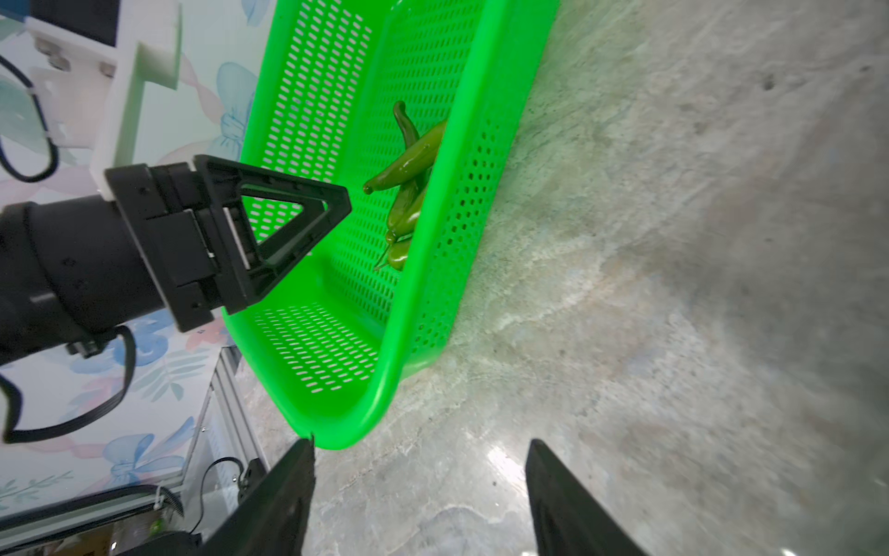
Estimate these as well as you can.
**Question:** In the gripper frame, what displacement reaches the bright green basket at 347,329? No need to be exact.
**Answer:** Shift 0.08 m left, 0.09 m down and 0.18 m forward.

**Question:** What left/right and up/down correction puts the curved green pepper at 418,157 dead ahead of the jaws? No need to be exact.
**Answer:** 0.01 m left and 0.06 m up, roughly.

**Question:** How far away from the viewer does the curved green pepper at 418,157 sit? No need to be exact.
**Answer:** Roughly 0.24 m.

